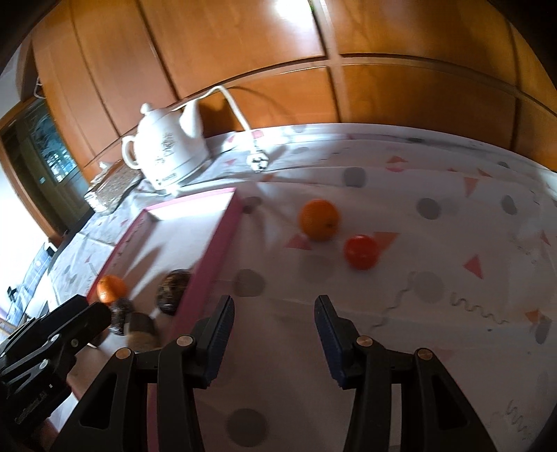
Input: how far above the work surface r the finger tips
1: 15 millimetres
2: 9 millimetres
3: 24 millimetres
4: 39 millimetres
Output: 4
